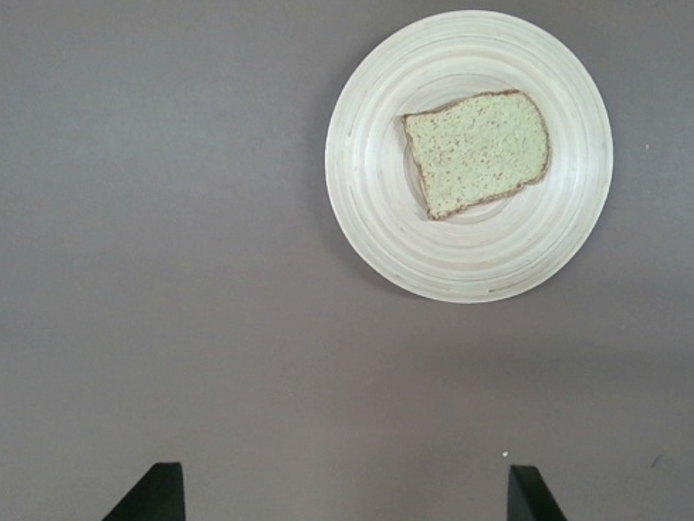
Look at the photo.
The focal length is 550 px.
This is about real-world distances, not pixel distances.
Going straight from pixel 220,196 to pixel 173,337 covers 17.6cm.
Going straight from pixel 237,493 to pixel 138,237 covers 33.4cm.
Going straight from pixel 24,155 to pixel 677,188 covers 74.3cm.
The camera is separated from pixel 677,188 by 60.9cm.
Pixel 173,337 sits 66.2cm from the camera.
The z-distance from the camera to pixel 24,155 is 64.8cm.
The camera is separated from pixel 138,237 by 65.1cm.
